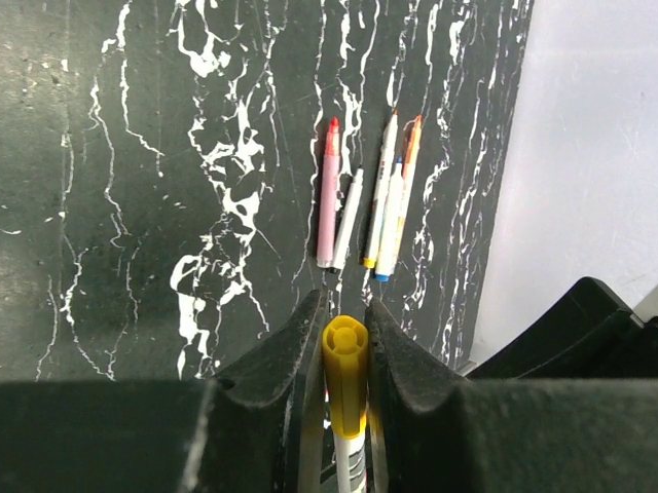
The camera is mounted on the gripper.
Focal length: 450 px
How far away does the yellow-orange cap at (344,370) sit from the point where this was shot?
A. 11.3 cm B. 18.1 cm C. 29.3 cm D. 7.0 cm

A

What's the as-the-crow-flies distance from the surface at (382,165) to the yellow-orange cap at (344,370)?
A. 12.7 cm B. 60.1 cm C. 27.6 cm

C

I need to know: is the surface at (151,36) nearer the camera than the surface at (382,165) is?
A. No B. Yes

B

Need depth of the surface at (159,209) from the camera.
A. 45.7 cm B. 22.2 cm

B

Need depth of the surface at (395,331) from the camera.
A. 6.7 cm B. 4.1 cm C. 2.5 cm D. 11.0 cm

D

